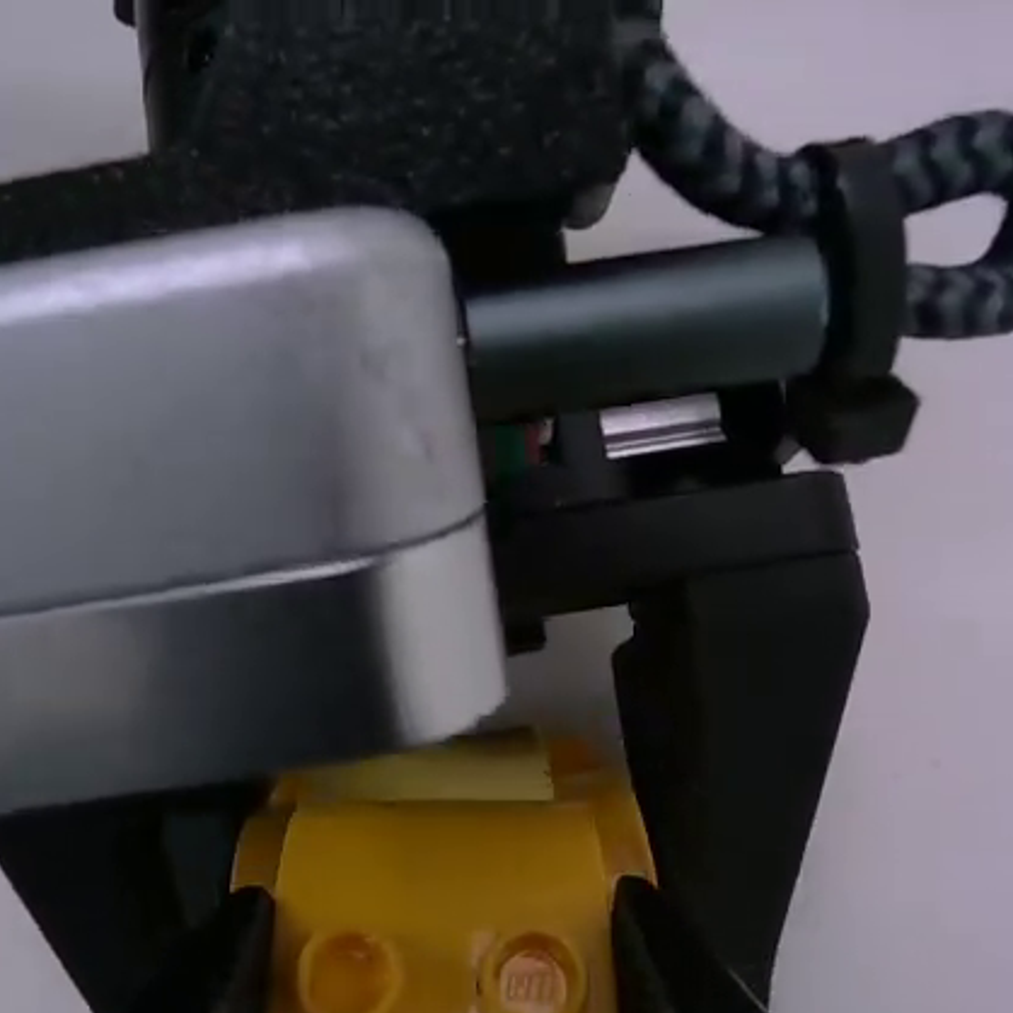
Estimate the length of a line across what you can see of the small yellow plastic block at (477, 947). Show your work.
Physical span: about 3.1 cm
Edge pixels: (274, 947), (610, 947)
Span in pixels = 610 - 274 = 336 px
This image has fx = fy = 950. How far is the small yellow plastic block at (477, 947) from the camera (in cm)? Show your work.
Depth = focal length * physical span / span in pixels = 950 * 3.1 / 336 = 8.8 cm
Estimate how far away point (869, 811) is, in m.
0.160
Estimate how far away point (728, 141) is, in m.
0.079
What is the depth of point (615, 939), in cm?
8.9
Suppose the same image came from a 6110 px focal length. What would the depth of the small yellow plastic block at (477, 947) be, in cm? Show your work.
Depth = focal length * physical span / span in pixels = 6110 * 3.1 / 336 = 56.4 cm
